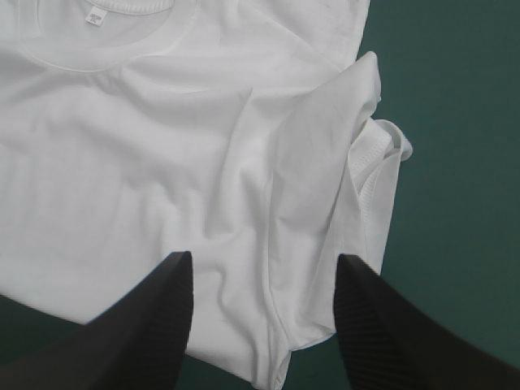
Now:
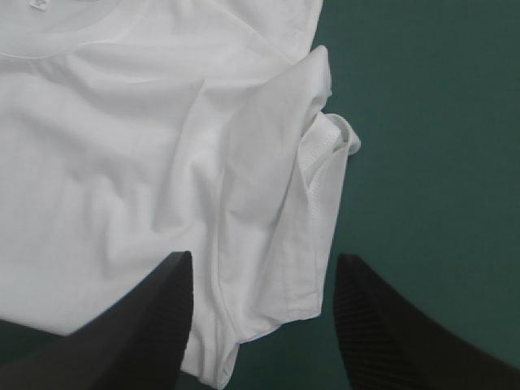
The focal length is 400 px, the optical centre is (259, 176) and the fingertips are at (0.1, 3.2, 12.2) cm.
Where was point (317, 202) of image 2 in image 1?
[368, 209]
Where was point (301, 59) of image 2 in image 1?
[349, 66]
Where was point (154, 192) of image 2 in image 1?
[205, 198]
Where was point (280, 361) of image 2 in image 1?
[333, 370]
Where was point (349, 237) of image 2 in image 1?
[402, 244]
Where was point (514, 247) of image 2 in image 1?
out of view
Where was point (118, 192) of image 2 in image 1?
[171, 198]
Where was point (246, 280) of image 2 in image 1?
[297, 287]
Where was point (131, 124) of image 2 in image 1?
[182, 133]
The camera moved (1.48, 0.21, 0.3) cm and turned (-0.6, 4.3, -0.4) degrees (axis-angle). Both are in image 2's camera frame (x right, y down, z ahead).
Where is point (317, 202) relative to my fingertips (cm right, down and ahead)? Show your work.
In image 1: (368, 209)
Lens distortion: small
Corrected for the turn = (368, 209) rotated by (0.6, -4.3, 0.4) degrees = (336, 205)
Shift in x = 336 - 317 = 19 px
Pixels from centre = 336 - 259 = 77 px
Depth = (focal length · move right - pixels from centre · move ahead) / shift = (400 · 1.48 - 77 · 0.3) / 19 = (592 - 23.1) / 19 = 568.9 / 19 = 29.9 cm
Right of the camera = (x - centre x) · depth / focal length = (317 - 259) · 29.9 / 400 = 4.3 cm
Down from the camera = (y - centre y) · depth / focal length = (202 - 176) · 29.9 / 400 = 1.9 cm
Offset = (right, down, depth) - fingertips = (4.3, 1.9, 29.9) - (0.1, 3.2, 12.2) = (4.2, -1.3, 17.7) cm
Between the fingers? no
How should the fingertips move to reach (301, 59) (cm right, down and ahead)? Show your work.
In image 1: (349, 66)
Lens distortion: small
Corrected for the turn = (349, 66) rotated by (0.6, -4.3, 0.4) degrees = (319, 64)
Shift in x = 319 - 301 = 18 px
Pixels from centre = 319 - 259 = 60 px
Depth = (focal length · move right - pixels from centre · move ahead) / shift = (400 · 1.48 - 60 · 0.3) / 18 = (592 - 18) / 18 = 574 / 18 = 31.9 cm
Right of the camera = (x - centre x) · depth / focal length = (301 - 259) · 31.9 / 400 = 3.3 cm
Down from the camera = (y - centre y) · depth / focal length = (59 - 176) · 31.9 / 400 = -9.3 cm
Offset = (right, down, depth) - fingertips = (3.3, -9.3, 31.9) - (0.1, 3.2, 12.2) = (3.2, -12.5, 19.7) cm
Between the fingers? no
